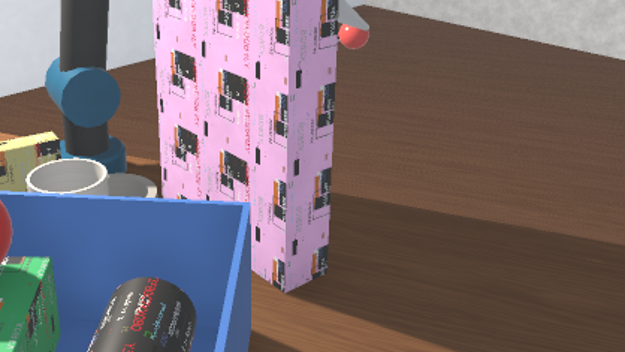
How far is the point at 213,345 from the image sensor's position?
61.2cm

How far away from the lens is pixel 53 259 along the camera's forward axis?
23.86 inches

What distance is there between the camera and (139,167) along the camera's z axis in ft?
2.97

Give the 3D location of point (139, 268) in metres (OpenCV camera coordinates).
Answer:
(-0.141, 0.076, 0.608)

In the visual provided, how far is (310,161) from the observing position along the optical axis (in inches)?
25.51

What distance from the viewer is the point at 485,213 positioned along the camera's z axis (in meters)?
2.41

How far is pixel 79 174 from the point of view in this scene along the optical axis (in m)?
0.72

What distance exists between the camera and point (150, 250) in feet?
1.97

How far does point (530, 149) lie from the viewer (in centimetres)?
286.3

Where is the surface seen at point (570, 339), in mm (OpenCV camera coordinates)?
(205, 130, 654)

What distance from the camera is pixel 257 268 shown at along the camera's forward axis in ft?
2.32
